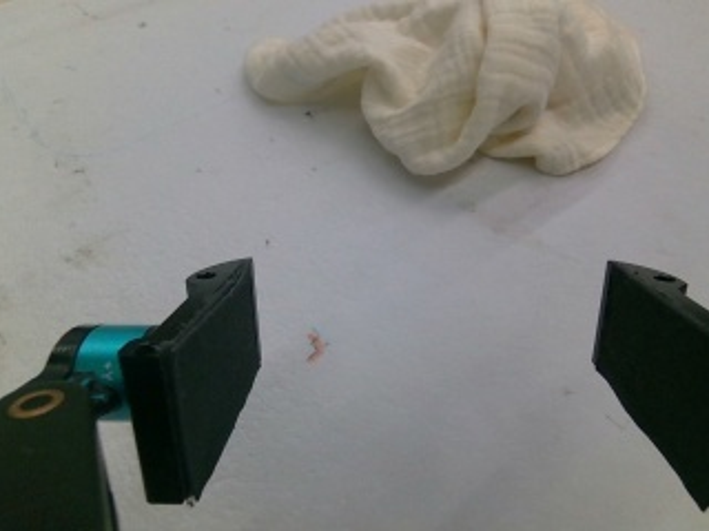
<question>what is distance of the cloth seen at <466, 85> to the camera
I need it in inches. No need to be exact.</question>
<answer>8</answer>
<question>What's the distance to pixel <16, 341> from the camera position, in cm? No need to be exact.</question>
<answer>18</answer>
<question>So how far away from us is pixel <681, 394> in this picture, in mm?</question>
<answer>74</answer>
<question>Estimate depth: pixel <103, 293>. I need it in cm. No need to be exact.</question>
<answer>19</answer>
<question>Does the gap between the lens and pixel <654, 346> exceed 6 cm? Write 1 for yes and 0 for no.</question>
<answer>1</answer>
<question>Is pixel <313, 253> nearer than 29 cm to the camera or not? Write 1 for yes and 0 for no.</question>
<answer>1</answer>
